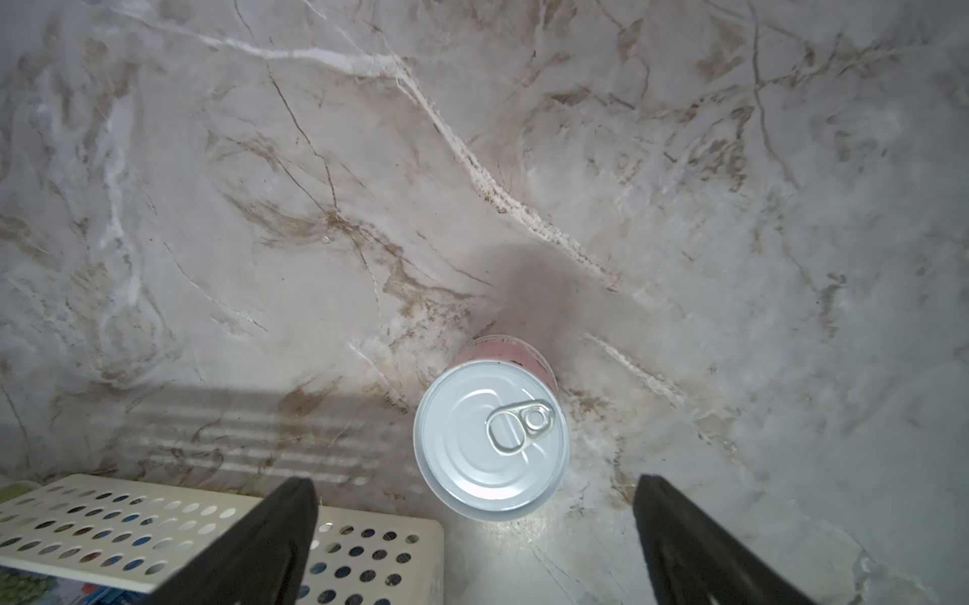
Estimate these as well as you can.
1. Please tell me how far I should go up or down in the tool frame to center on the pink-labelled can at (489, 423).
The TCP, moving up or down in the tool frame to center on the pink-labelled can at (489, 423), needs to go 3.3 centimeters down.
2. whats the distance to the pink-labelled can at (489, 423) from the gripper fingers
The separation between the fingertips and the pink-labelled can at (489, 423) measures 6.7 centimeters.
